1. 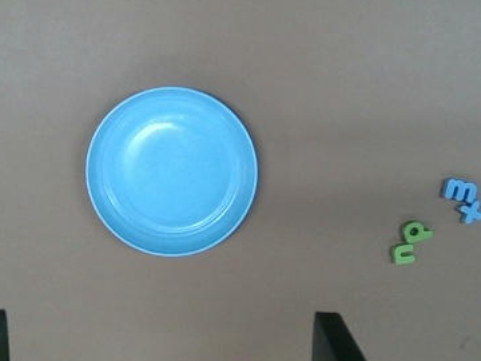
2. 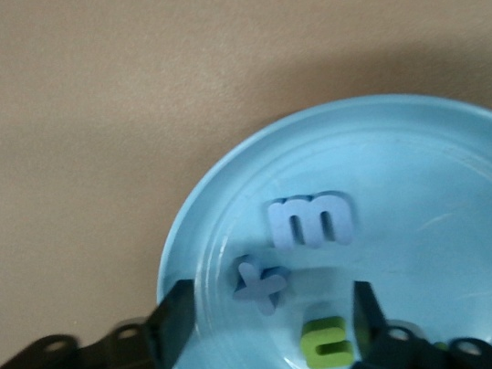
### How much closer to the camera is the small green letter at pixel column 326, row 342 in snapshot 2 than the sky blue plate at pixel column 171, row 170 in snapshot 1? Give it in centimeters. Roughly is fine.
45 cm.

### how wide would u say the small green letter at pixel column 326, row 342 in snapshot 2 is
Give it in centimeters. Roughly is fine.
2 cm.

